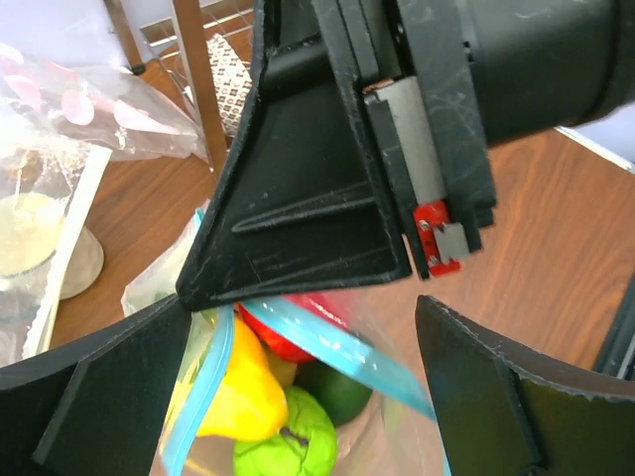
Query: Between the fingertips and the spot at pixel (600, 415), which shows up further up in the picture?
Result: the fingertips
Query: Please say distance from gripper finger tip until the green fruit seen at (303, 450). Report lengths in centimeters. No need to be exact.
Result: 13 centimeters
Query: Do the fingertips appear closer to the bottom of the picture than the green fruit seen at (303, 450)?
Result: no
